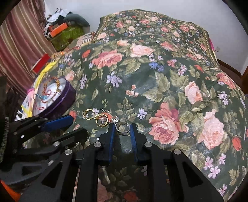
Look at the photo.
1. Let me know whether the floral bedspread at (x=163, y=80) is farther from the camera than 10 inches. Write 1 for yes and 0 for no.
0
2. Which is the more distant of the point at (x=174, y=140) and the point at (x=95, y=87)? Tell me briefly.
The point at (x=95, y=87), it's more distant.
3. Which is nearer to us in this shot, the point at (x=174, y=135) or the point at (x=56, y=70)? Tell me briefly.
Closer: the point at (x=174, y=135)
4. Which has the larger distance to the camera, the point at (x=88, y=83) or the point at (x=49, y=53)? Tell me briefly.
The point at (x=49, y=53) is further away.
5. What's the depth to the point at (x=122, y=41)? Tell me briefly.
Roughly 8.0 inches from the viewpoint.
